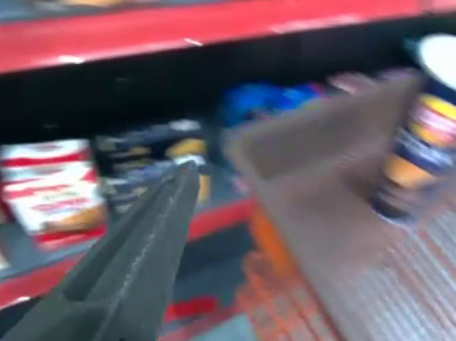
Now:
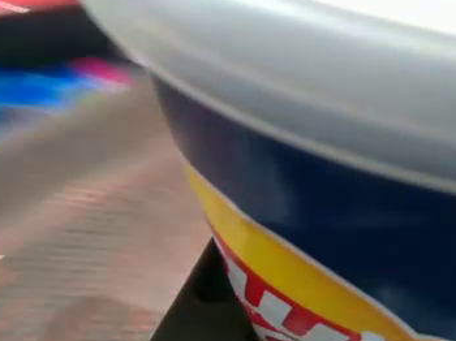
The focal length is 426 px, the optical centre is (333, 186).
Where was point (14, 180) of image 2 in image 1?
[338, 127]
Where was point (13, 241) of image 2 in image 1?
[323, 173]
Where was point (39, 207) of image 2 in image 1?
[342, 151]
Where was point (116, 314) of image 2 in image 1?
[386, 236]
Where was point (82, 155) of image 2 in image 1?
[375, 117]
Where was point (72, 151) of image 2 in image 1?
[370, 112]
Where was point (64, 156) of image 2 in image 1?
[366, 115]
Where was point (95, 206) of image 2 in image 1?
[370, 158]
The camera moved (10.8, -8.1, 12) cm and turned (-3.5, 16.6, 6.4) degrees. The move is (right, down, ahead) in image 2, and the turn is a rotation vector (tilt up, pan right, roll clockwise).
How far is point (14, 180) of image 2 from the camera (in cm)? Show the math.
Match in image 1: (338, 127)
Lens distortion: small
Corrected for the turn = (338, 127) rotated by (3.5, -16.6, -6.4) degrees = (202, 104)
Shift in x = 202 − 14 = 188 px
Pixels from centre = 202 − 333 = -131 px
Depth = (focal length × move right − pixels from centre × move ahead) ÷ shift = (426 × 10.8 − (-131) × 12) ÷ 188 = (4600.8 − (-1572)) ÷ 188 = 6172.8 ÷ 188 = 32.8 cm
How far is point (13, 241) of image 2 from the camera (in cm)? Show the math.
Match in image 1: (323, 173)
Lens distortion: small
Corrected for the turn = (323, 173) rotated by (3.5, -16.6, -6.4) degrees = (192, 154)
Shift in x = 192 − 13 = 179 px
Pixels from centre = 192 − 333 = -141 px
Depth = (focal length × move right − pixels from centre × move ahead) ÷ shift = (426 × 10.8 − (-141) × 12) ÷ 179 = (4600.8 − (-1692)) ÷ 179 = 6292.8 ÷ 179 = 35.2 cm
